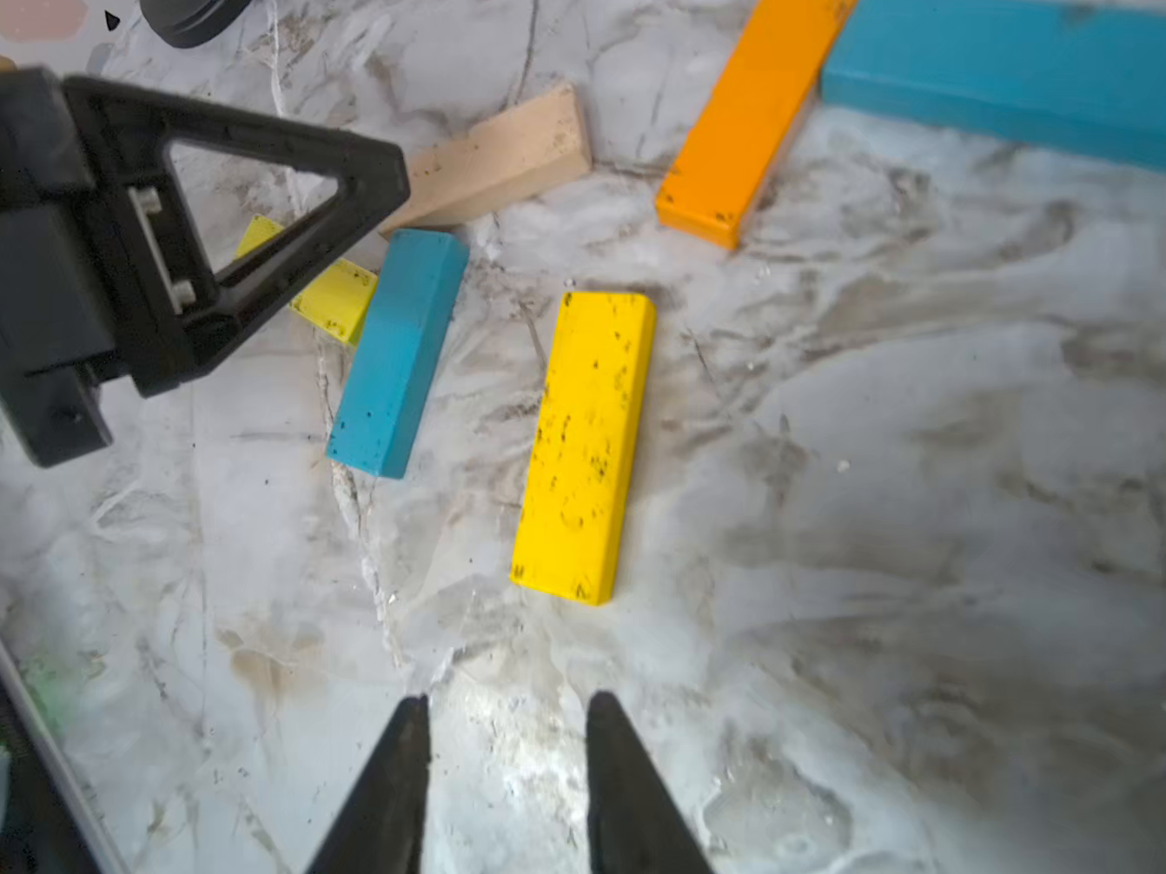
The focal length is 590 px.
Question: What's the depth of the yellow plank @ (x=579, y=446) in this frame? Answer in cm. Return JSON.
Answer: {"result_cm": 18.2}

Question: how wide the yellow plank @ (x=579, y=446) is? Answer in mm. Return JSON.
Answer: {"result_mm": 32}

